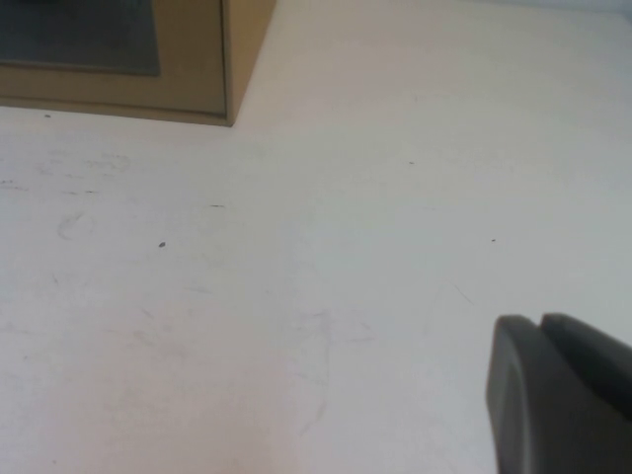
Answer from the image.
> Depth ordering question: the point at [318, 28] in front of the point at [128, 188] relative to the camera?
nope
> depth check: the point at [188, 228] beyond the point at [435, 103]?
nope
> Which is the more faraway one, the point at [459, 128] or the point at [190, 306]?
point at [459, 128]
> Distance of the point at [423, 185] from the lens in cm?
39.6
